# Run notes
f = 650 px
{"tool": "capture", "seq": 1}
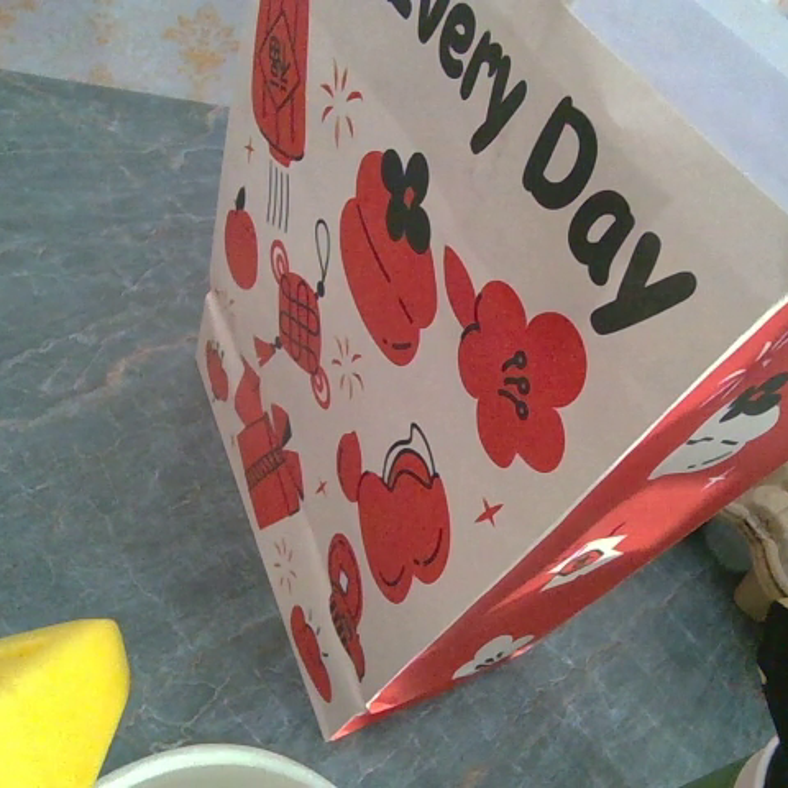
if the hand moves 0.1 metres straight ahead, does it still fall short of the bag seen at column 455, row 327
no
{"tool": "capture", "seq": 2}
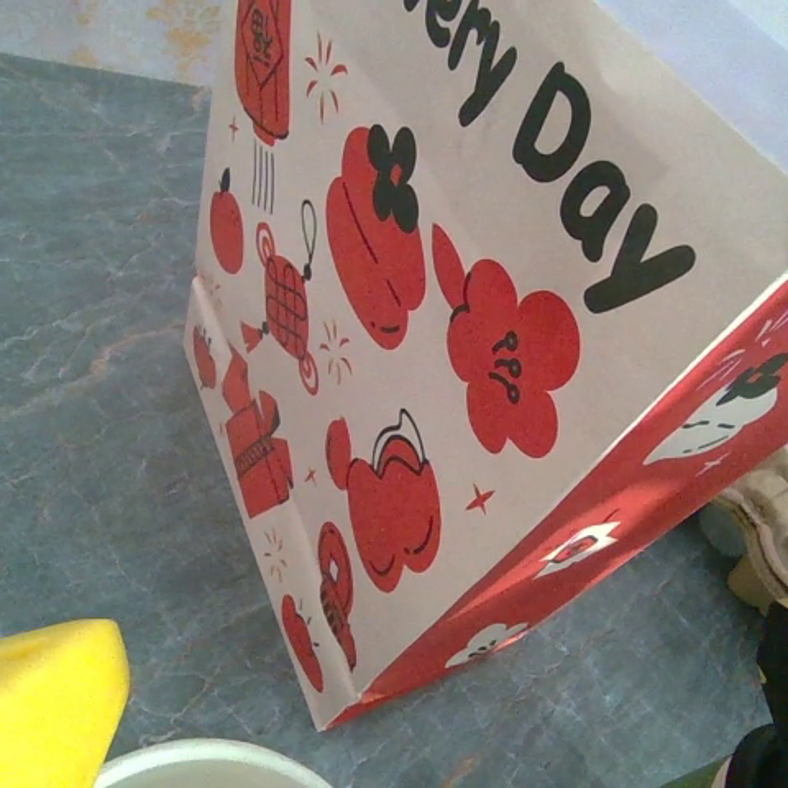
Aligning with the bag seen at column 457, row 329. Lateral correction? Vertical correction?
0.003 metres to the right; 0.023 metres up
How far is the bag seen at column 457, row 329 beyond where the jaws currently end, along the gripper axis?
0.064 metres
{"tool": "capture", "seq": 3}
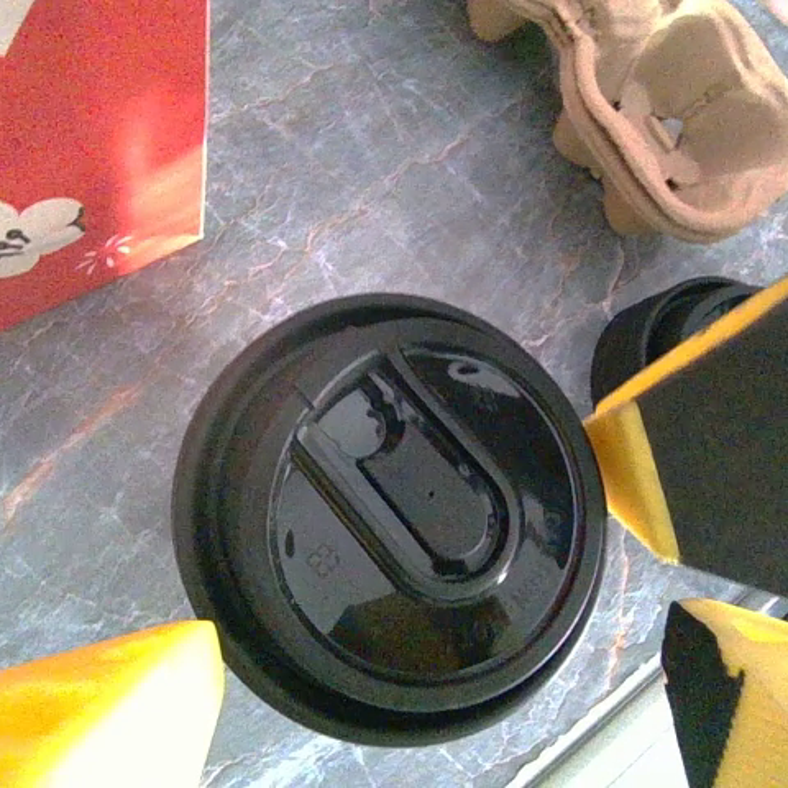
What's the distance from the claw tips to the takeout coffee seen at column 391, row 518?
0.031 metres
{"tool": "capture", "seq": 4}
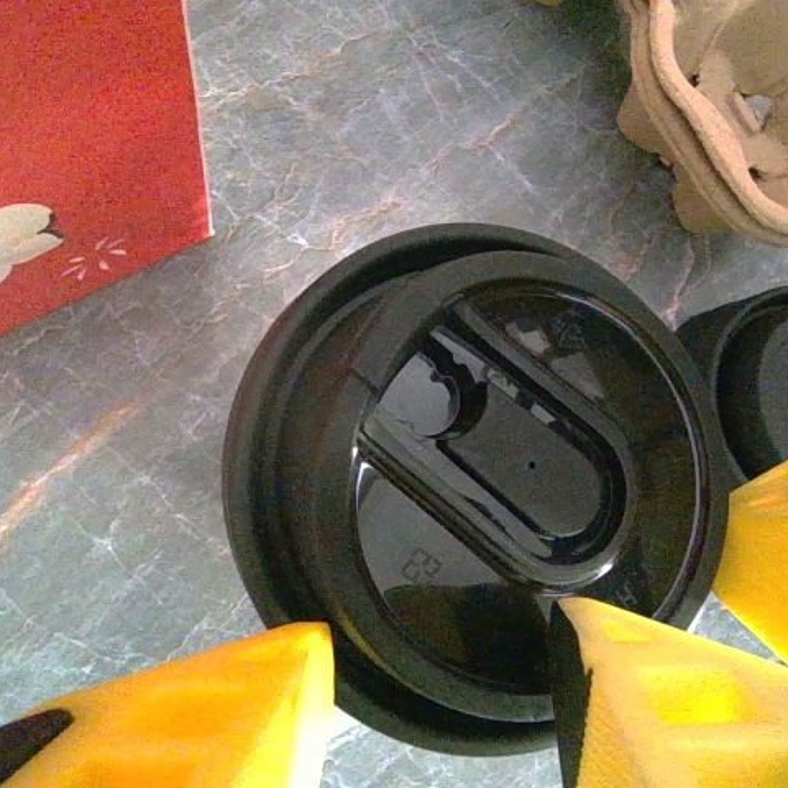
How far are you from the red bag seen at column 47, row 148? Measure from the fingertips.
0.114 metres
